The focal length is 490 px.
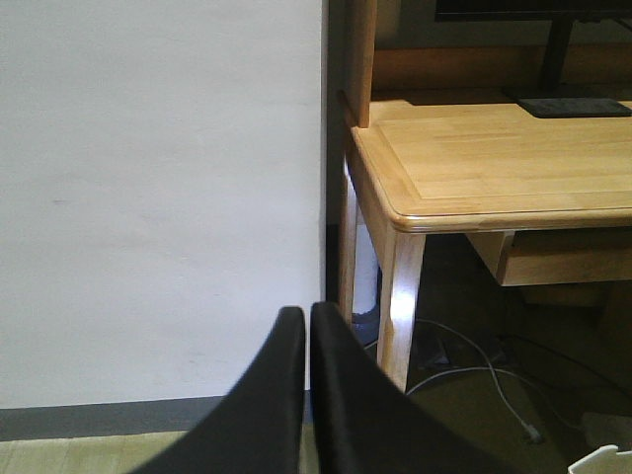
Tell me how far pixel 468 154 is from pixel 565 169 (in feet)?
0.412

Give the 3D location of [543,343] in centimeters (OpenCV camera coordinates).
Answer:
(68.1, 36.2, 141.4)

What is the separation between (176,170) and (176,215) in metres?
0.089

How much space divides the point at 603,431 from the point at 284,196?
959 mm

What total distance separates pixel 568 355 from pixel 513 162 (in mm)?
940

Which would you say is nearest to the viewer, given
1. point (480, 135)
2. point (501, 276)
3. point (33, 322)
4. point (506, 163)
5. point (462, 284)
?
point (501, 276)

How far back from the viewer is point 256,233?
0.901m

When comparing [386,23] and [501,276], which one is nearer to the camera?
[501,276]

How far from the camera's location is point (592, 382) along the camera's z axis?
4.242 ft

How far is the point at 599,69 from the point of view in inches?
39.98

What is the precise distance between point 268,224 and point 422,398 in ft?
2.241

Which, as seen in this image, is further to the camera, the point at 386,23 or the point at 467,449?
the point at 386,23

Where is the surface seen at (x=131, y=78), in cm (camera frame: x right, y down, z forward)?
(-26.3, -20.9, 74.5)

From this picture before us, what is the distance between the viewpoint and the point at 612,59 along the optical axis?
3.304ft

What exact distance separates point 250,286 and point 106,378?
0.391m

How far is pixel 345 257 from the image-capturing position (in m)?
1.155

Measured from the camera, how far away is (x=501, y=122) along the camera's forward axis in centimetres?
82.6

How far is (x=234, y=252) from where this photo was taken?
918 millimetres

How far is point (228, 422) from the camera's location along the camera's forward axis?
0.071 metres

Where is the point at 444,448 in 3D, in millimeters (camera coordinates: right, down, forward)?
(18, 30, 63)

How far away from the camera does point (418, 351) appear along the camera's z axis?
4.530 ft

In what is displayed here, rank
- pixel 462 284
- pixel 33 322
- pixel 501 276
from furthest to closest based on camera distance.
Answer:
pixel 462 284
pixel 33 322
pixel 501 276

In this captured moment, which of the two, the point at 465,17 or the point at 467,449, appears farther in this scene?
the point at 465,17
